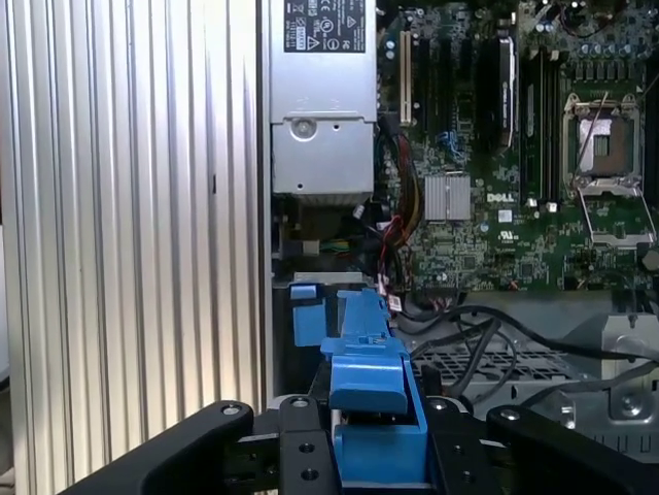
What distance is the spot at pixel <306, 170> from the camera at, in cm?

25.2 centimeters

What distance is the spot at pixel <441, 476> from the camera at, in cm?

8.0 centimeters

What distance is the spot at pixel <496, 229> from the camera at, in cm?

40.0 centimeters

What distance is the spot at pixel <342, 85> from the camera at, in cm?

24.9 centimeters

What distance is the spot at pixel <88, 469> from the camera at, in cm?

41.2 centimeters

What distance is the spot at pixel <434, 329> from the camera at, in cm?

41.1 centimeters

